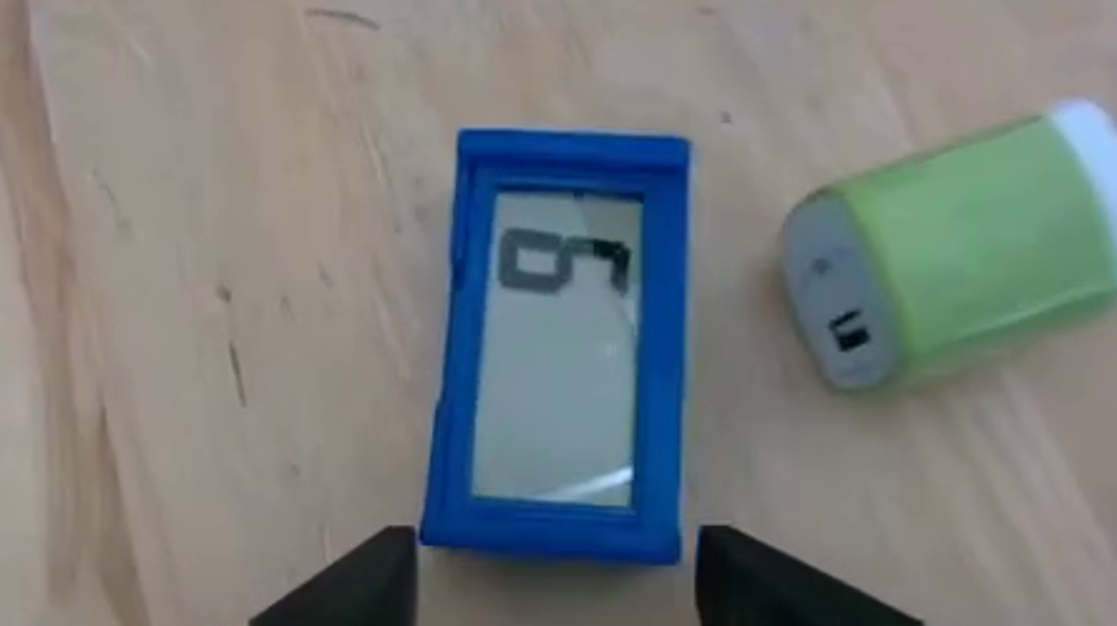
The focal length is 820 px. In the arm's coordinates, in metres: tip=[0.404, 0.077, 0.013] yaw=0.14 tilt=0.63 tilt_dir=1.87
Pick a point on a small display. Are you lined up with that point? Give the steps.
Small display: pixel (554, 423)
Going straight down, the gripper lands at: (558, 556)
Error right in the image ≈ 0.000 m
Error up in the image ≈ 0.018 m
Image right, in the arm's axes = (cos(yaw), sin(yaw)) = (cos(0.14), sin(0.14)) = (0.990, 0.140)
Image up, in the arm's axes = (-sin(yaw), cos(yaw)) = (-0.140, 0.990)
Move = error right × image right + error up × image up = 0.000 × (0.990, 0.140) + 0.018 × (-0.140, 0.990) = (-0.003, 0.018) m
Goal = tip + move = (0.404, 0.077) + (-0.003, 0.018) = (0.401, 0.095) m
Length of the move = √((-0.003)² + 0.018²) = 0.018 m
Lined up (within 0.02 m)? 0.018 < 0.02, so yes
